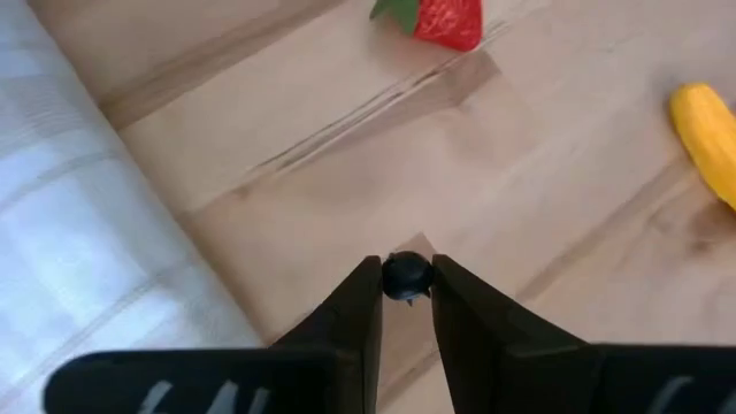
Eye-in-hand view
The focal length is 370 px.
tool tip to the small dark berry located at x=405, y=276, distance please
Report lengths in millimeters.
about 6 mm
